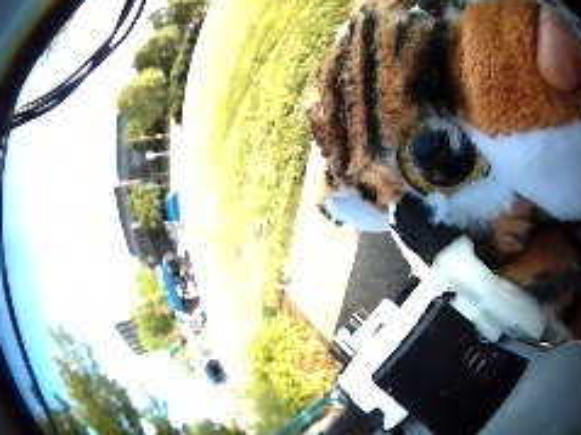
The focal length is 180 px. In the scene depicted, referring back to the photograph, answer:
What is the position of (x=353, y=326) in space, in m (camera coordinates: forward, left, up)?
(0.350, -0.136, -0.244)

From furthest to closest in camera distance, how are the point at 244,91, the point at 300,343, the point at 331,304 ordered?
the point at 244,91, the point at 300,343, the point at 331,304

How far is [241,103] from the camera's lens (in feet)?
7.683

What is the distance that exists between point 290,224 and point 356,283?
2.825ft

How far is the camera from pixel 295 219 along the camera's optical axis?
1.735m

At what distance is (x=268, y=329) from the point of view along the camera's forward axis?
1948mm

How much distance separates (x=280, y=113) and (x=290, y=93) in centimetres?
21.0

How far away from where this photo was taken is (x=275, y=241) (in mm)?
2032

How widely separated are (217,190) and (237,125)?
154.4cm

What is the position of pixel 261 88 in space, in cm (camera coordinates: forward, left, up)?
(188.7, 37.5, 146.7)

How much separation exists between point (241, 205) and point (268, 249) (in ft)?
2.959

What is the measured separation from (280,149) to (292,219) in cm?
67.7

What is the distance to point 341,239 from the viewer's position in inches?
50.39

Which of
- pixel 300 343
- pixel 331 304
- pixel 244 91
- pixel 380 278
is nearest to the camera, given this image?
pixel 380 278

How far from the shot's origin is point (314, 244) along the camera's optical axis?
154.2 centimetres

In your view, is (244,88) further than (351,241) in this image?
Yes

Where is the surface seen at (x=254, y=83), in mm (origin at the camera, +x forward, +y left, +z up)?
(2021, 500, 1654)

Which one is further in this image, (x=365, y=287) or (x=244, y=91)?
(x=244, y=91)

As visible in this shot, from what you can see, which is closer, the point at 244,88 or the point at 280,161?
the point at 280,161

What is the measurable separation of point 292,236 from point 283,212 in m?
0.257

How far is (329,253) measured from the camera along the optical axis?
1.410m

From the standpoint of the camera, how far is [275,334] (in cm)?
188.5

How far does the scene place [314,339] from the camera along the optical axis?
1.780 meters
